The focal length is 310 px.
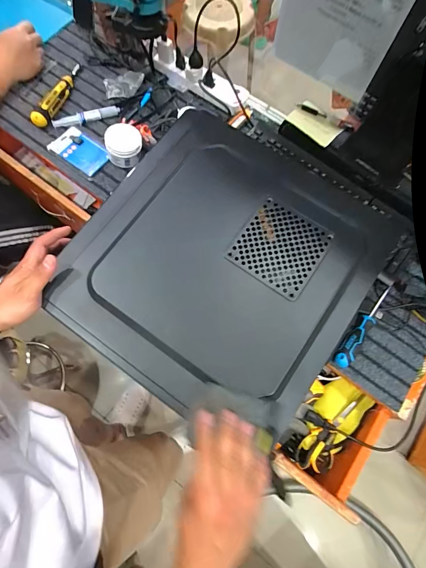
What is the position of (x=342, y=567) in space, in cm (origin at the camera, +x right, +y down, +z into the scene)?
(48.0, 105.3, 116.7)

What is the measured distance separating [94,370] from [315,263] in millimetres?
1122

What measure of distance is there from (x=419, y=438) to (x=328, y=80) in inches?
54.23

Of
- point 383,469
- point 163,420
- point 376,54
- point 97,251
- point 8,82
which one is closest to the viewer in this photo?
point 97,251

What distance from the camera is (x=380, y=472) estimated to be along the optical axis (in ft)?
4.531

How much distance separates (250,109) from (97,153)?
0.400 m

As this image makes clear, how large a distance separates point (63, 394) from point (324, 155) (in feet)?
2.642

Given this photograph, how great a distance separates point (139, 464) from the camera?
1.940 ft

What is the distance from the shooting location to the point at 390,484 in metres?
1.356

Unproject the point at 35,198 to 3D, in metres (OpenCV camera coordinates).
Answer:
(-0.462, -0.224, 0.821)

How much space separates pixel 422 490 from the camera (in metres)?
1.303

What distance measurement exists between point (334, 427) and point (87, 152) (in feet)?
2.616

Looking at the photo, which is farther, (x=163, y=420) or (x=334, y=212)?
(x=163, y=420)

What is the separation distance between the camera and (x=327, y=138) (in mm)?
691

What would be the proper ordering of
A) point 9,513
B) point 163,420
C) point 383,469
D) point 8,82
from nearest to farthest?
point 9,513 < point 8,82 < point 163,420 < point 383,469

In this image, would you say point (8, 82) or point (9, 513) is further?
point (8, 82)

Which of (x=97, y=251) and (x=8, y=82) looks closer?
(x=97, y=251)

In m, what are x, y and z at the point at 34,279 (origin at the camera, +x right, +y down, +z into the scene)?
(-0.241, -0.006, 0.423)

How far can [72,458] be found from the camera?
17.59 inches

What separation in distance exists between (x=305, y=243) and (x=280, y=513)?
44.90 inches

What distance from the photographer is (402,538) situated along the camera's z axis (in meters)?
1.284

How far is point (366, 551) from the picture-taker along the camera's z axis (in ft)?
3.699

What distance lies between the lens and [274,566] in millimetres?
1114
